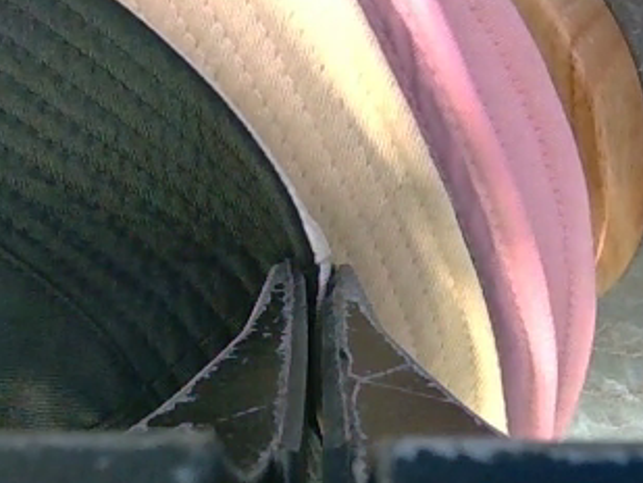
the spot at 313,265 camera depth	14 cm.
closest to lens, the stand @ 589,105 or the spot at 589,431	The stand @ 589,105.
camera-to-spot at 604,40 distance	23 cm.
pink hats pixel	444,73
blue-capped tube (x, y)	Not in the image.
